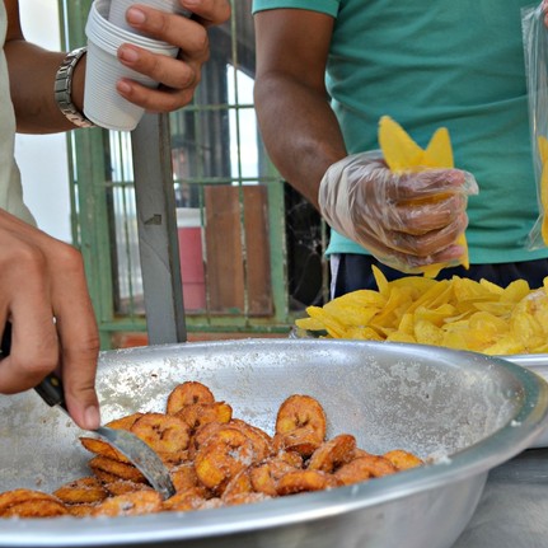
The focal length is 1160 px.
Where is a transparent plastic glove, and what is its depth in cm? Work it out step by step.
Location: (398, 210)
Edge pixels: (321, 187), (464, 229)
Size in pixels = sqrt((464 - 321)**2 + (229 - 187)**2) = 149 px
Actual size ~ 14.2 cm
Depth = focal length * actual size / size in pixels = 1160 * 14.2 / 149 = 110.6 cm
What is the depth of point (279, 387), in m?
0.973
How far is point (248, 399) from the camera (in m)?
0.978
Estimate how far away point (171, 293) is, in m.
1.160
